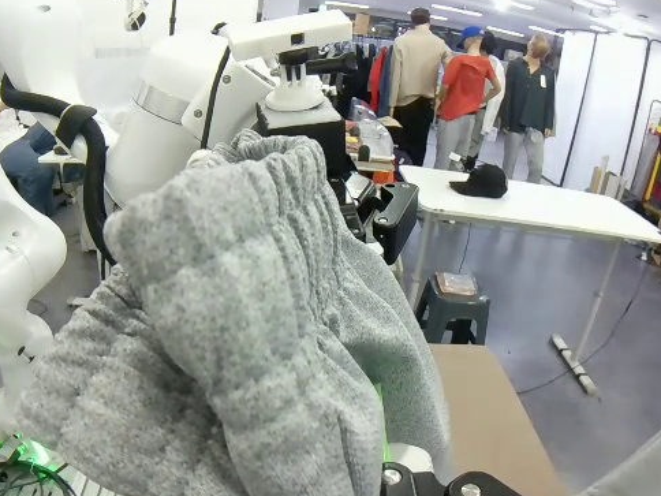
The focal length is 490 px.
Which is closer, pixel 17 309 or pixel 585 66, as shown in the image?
pixel 17 309

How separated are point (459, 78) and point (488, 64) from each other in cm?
28.9

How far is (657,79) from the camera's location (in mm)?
4183

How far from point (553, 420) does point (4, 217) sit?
211.1 cm

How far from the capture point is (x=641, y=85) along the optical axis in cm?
425.2

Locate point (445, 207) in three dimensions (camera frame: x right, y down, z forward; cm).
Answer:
(41.2, -14.9, 174.0)

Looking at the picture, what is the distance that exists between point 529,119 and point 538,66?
1.633 ft

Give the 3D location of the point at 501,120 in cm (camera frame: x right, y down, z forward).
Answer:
(152.1, -115.8, 417.0)

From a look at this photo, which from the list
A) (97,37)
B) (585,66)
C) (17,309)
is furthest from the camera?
(585,66)

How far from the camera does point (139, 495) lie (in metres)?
0.073

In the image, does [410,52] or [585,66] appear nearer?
[410,52]

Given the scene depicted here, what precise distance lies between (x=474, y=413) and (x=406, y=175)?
1436 mm

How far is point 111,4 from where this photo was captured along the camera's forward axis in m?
3.080

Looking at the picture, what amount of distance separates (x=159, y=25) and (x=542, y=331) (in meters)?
2.684

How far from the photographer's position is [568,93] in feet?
17.932

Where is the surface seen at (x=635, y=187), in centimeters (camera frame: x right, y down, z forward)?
(308.8, -65.9, 435.3)

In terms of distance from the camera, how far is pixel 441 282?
2136 millimetres

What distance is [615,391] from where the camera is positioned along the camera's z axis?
83.10 inches

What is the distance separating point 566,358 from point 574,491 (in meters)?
0.892

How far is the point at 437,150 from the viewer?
3.939 metres

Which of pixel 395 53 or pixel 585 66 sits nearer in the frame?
pixel 395 53

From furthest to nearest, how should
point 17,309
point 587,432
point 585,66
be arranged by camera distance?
1. point 585,66
2. point 587,432
3. point 17,309

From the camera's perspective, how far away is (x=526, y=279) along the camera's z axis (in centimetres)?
322.8
